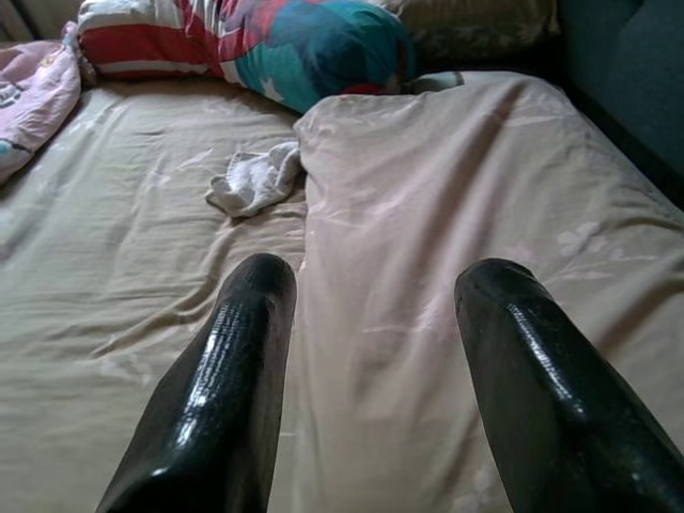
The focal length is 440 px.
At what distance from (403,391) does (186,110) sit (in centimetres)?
81.6

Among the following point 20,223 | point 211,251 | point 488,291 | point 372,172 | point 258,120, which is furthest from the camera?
point 258,120

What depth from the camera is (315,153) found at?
61.3 cm

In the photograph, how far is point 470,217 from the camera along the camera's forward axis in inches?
16.88

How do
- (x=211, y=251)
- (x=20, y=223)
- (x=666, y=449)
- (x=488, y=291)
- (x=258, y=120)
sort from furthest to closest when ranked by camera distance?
(x=258, y=120) > (x=20, y=223) > (x=211, y=251) > (x=488, y=291) > (x=666, y=449)

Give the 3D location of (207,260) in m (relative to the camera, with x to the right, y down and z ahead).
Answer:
(-0.189, 0.005, 0.591)

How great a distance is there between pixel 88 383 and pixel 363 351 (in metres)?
0.325

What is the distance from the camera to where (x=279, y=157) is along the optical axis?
710 mm

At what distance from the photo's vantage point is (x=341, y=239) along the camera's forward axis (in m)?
0.444

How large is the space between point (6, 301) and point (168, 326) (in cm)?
23.6

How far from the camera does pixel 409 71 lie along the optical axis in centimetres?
75.3

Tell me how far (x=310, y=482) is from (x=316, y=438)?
2.8 cm

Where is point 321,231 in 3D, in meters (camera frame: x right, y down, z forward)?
(-0.026, -0.027, 0.472)

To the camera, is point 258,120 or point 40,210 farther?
point 258,120

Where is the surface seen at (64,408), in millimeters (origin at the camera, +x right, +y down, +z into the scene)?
(-289, 157, 438)

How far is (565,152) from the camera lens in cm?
48.1

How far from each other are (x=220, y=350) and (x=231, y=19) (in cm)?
91.4

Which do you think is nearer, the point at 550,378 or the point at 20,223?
the point at 550,378

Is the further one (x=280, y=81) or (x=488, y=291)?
(x=280, y=81)

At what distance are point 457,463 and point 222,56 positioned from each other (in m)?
0.871

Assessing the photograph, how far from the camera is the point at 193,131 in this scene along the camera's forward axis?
840 mm

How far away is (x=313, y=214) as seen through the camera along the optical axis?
507mm

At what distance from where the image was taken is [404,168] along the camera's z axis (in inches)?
20.35
